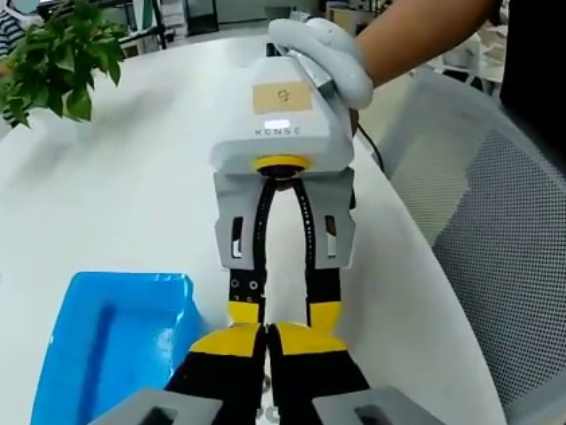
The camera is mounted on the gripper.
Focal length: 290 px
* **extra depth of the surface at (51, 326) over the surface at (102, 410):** 5.5 centimeters.
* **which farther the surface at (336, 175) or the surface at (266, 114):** The surface at (336, 175).
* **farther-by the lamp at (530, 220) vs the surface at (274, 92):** Can't see any lamp.
